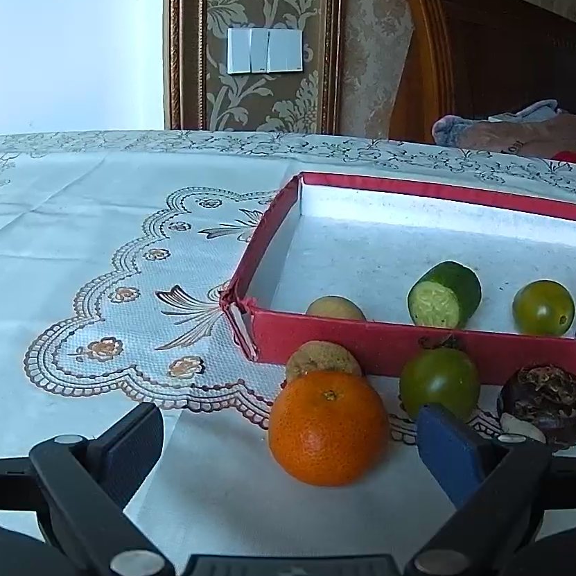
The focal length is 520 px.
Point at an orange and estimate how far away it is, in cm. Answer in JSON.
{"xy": [329, 424], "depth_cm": 16.9}
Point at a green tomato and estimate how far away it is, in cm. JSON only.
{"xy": [441, 374], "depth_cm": 19.5}
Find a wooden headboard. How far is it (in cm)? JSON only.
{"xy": [487, 52], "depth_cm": 129.5}
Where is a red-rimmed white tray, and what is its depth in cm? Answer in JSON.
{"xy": [360, 240], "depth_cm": 36.3}
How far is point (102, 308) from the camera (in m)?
0.277
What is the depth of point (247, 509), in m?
0.167
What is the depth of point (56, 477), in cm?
8.2
